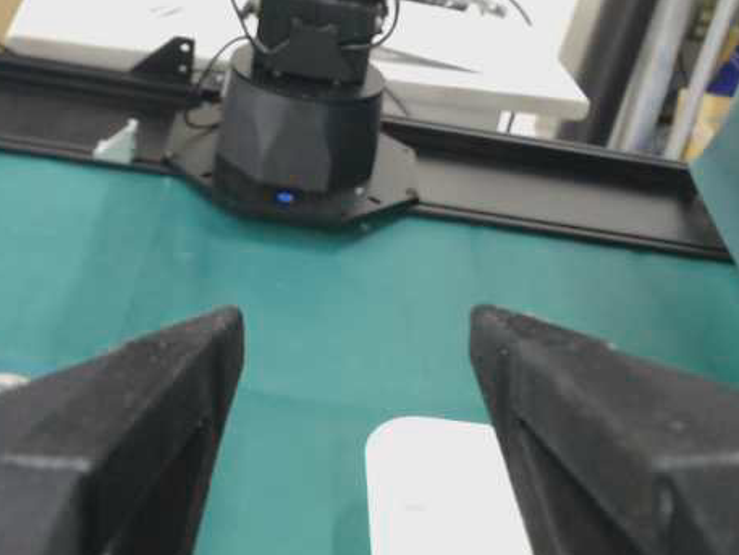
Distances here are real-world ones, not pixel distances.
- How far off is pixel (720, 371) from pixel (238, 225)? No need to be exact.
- 395 millimetres
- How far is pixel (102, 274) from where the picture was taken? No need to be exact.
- 765 millimetres
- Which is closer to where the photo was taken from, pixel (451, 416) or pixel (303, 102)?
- pixel (451, 416)
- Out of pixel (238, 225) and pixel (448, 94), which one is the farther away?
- pixel (448, 94)
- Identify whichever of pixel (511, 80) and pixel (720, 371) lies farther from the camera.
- pixel (511, 80)
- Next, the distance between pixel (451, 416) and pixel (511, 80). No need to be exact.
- 1082 millimetres
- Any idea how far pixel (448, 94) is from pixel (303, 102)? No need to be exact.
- 769 millimetres
